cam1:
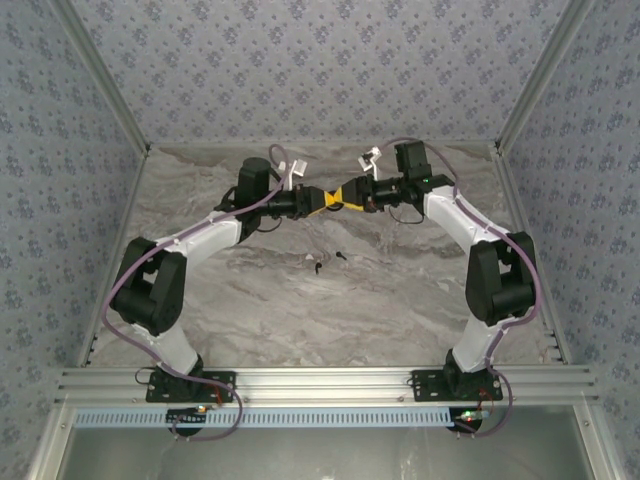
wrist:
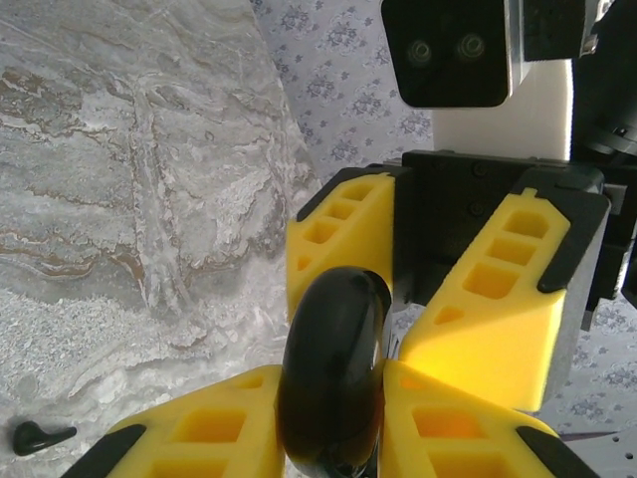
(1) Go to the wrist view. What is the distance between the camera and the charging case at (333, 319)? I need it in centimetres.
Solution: 7.3 cm
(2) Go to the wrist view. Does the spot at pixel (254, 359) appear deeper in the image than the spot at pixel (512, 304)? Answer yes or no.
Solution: Yes
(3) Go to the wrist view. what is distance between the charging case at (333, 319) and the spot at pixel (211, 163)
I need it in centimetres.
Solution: 36.4 cm
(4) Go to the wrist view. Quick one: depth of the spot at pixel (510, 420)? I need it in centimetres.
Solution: 6.3 cm
